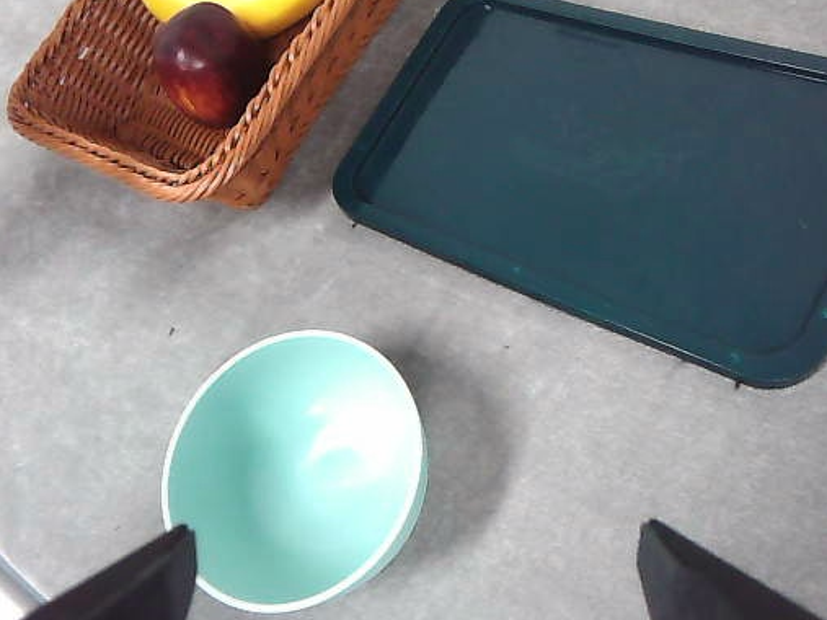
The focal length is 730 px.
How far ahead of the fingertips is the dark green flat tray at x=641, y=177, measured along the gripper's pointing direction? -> 26.6 cm
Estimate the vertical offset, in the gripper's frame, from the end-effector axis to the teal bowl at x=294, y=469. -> down: 10.6 cm
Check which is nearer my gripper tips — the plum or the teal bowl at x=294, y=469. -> the teal bowl
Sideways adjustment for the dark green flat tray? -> right: 10.9 cm
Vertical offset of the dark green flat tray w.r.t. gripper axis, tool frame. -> up: 3.0 cm
